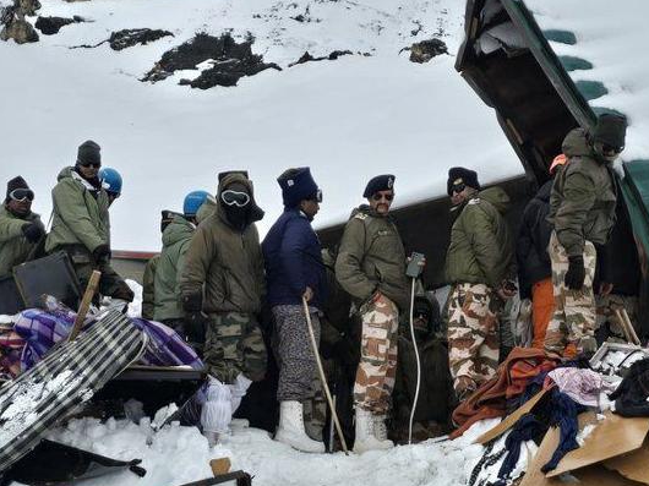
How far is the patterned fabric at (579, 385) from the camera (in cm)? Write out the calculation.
Endpoints: (548, 373), (608, 403)
True size ~ 37.3 cm
Size in pixels = sqrt((608 - 548)**2 + (403 - 373)**2) = 67 px
Focal length ~ 970 px
Depth = focal length * true size / size in pixels = 970 * 37.3 / 67 = 540.0 cm
